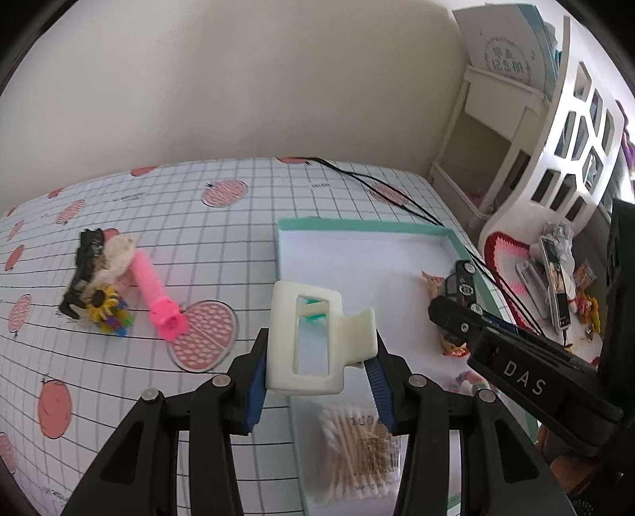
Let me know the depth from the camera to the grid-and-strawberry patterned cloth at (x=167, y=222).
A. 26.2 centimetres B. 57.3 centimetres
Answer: A
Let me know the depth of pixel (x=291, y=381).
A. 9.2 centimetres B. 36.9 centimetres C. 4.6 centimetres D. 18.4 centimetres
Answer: A
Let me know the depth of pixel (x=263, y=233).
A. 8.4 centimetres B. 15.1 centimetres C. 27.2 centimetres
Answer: C
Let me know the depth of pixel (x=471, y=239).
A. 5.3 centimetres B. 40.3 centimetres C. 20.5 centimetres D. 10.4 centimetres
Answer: B
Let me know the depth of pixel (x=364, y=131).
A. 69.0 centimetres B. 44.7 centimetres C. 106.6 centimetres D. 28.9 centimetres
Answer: B
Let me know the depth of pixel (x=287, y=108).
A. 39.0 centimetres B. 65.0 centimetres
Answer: A
